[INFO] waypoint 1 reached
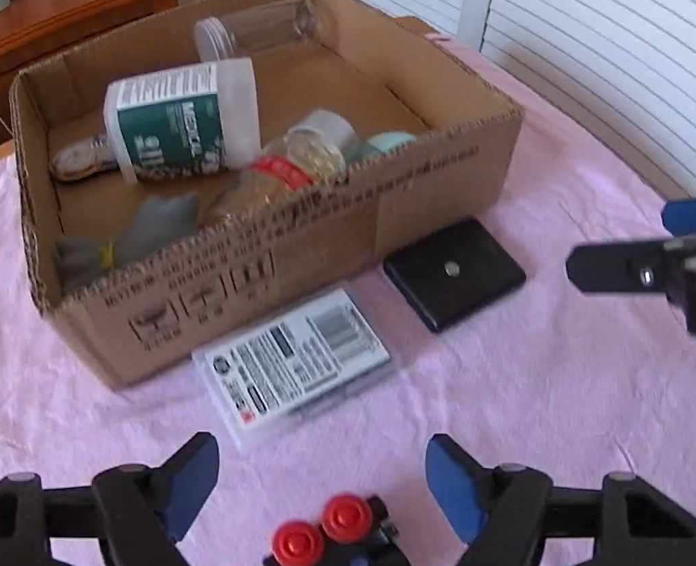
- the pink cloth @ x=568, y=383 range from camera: 9.5 inches
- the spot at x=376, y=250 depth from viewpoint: 10.4 inches
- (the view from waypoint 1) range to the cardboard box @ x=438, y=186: 9.9 inches
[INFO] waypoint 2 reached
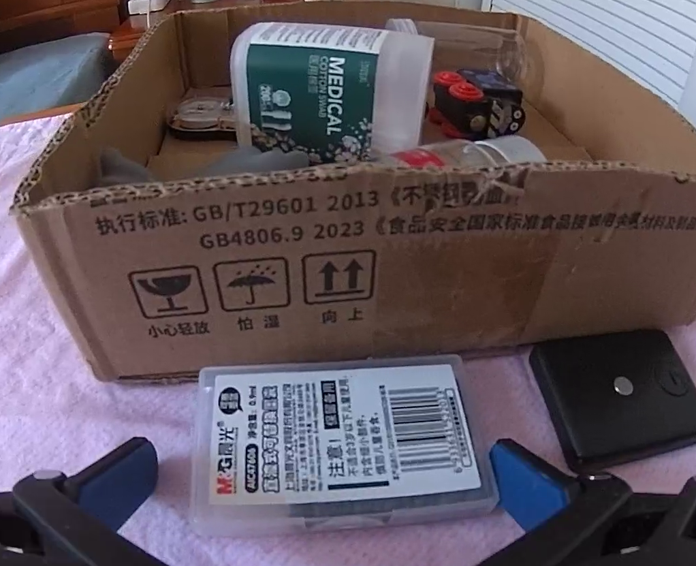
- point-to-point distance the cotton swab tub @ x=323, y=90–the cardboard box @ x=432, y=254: 3.8 inches
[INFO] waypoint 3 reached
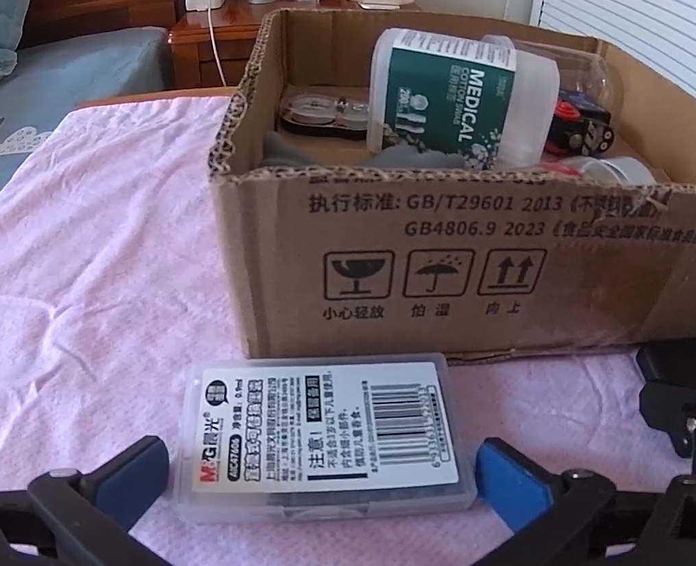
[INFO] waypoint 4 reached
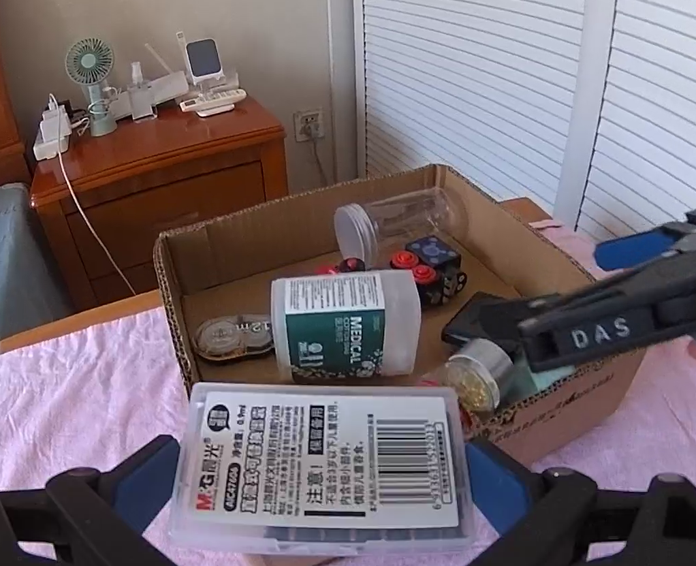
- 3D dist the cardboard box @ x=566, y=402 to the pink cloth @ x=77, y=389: 12.9 inches
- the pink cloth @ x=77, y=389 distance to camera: 13.1 inches
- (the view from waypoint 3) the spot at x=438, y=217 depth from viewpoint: 5.3 inches
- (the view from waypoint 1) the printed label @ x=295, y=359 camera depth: 9.2 inches
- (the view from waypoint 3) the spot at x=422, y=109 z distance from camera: 8.6 inches
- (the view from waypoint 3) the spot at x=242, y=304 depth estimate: 6.0 inches
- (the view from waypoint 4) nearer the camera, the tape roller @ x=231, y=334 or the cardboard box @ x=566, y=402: the cardboard box
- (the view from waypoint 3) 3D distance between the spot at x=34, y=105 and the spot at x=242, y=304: 25.5 inches
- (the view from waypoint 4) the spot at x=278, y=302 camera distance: 11.0 inches
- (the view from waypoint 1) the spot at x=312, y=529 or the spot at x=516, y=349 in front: the spot at x=312, y=529
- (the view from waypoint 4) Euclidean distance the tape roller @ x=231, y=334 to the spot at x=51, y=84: 39.0 inches
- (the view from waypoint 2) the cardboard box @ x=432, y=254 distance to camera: 5.5 inches
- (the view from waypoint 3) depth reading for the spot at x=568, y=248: 5.8 inches
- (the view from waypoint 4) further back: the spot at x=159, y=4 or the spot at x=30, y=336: the spot at x=159, y=4
